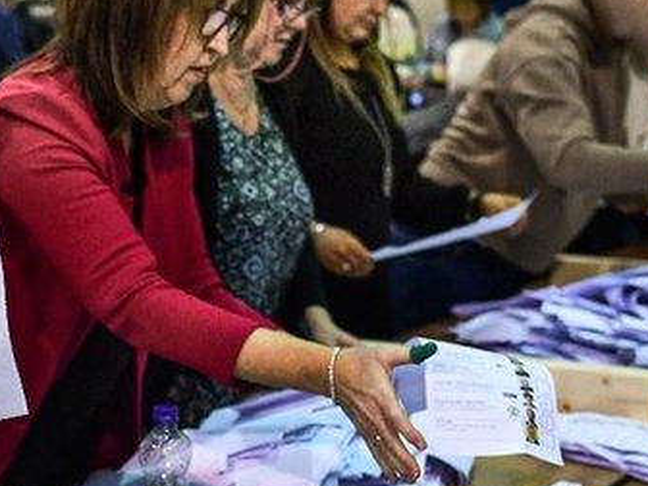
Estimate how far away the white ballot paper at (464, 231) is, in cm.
299.8
